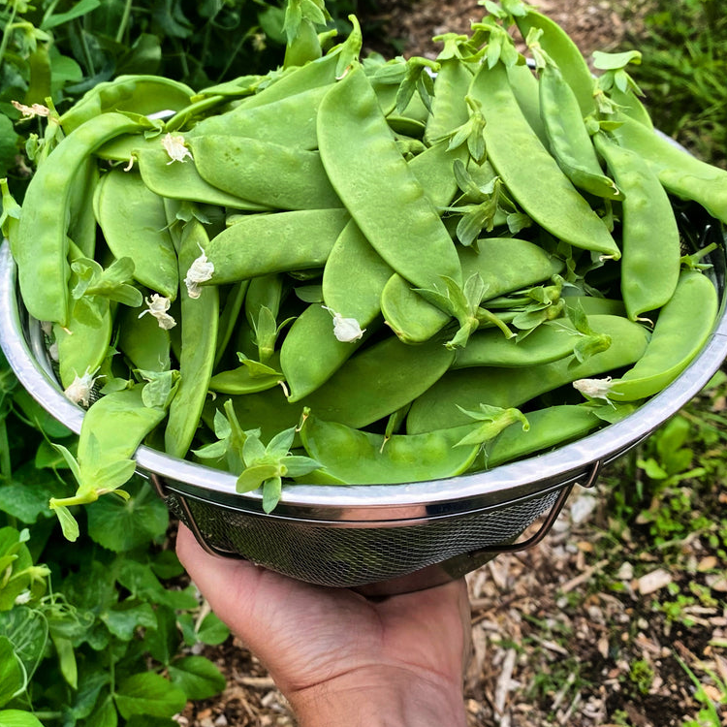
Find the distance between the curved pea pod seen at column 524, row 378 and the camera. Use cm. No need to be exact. 46 centimeters
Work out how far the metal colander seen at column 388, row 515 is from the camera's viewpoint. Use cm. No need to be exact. 43 centimeters
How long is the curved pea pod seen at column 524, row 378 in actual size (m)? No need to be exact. 0.09 meters
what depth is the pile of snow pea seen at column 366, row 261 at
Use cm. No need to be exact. 45 centimeters
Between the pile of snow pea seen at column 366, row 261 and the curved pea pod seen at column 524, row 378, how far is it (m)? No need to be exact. 0.07 meters
